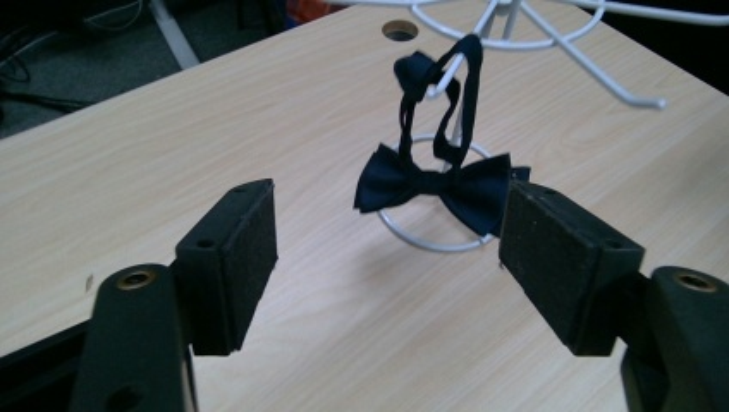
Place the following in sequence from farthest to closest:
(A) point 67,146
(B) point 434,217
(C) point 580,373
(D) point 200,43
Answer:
(D) point 200,43 → (A) point 67,146 → (B) point 434,217 → (C) point 580,373

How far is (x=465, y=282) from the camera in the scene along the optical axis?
0.32 metres

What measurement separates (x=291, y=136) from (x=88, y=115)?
0.23 m

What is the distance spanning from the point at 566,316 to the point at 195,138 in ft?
1.34

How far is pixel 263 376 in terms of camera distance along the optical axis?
0.28 m

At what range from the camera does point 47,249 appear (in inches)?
13.22

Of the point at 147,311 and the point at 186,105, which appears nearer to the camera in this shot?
the point at 147,311

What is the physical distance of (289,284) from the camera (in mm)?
322

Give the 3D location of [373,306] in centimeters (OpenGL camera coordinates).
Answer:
(0.8, -8.4, -31.3)

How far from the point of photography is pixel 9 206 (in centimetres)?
35.8

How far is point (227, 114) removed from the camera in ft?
1.39

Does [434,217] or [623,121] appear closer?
[434,217]

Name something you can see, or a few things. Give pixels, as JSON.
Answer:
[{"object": "dark navy bow tie", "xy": [435, 182]}]

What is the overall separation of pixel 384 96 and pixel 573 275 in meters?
0.39

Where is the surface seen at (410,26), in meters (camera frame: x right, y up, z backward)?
(0.063, 0.249, -0.514)

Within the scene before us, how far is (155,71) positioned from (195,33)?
0.760 ft

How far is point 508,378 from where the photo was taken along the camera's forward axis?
28.5 centimetres

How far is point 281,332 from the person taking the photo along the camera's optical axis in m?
0.30
